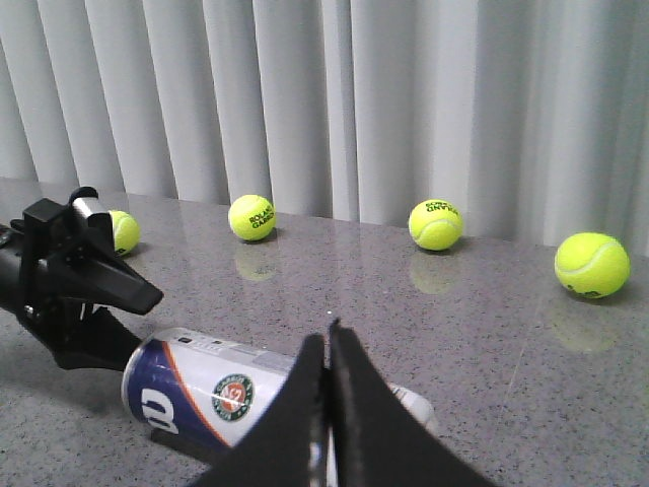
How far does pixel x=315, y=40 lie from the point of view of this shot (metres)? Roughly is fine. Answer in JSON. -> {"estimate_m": 0.73}
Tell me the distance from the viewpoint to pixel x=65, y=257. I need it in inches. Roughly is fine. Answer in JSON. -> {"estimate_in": 14}
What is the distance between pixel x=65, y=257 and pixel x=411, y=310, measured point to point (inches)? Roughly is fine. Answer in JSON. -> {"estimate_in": 13}
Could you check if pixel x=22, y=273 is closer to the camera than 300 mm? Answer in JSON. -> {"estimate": false}
